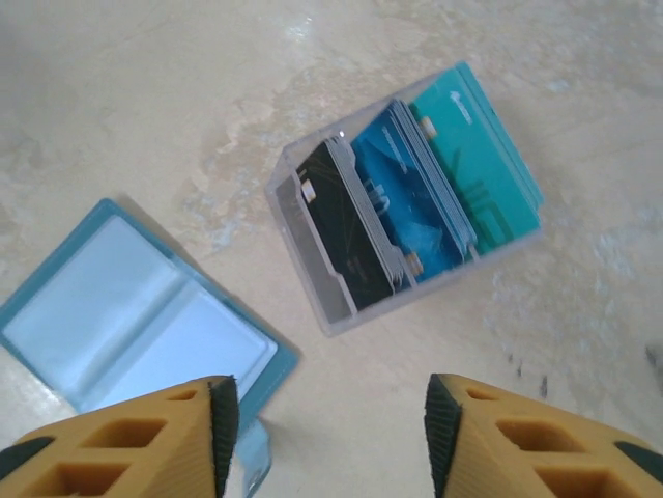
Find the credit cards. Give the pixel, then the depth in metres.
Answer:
(399, 192), 0.216 metres

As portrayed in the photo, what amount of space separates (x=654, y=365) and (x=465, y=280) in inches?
4.83

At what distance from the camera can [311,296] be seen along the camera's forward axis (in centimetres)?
25.3

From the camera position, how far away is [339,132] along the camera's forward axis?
0.224 meters

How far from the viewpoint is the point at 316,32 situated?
0.984 ft

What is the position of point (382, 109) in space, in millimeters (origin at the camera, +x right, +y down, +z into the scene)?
(29, -74, 221)

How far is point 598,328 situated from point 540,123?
5.57 inches

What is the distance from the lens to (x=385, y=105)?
0.220 metres

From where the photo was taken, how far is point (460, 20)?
0.304 m

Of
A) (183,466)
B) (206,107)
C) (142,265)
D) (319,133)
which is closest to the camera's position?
(183,466)

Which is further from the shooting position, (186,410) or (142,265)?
(142,265)

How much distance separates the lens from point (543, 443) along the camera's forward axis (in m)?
0.071

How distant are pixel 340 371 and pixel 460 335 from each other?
77 millimetres

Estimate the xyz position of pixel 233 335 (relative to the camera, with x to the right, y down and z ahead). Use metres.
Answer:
(-0.056, 0.052, 0.240)

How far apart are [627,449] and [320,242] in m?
0.172

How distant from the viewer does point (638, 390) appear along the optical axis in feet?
0.794

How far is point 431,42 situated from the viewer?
29.9 centimetres

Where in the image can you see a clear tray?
(311,259)

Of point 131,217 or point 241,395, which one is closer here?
point 241,395
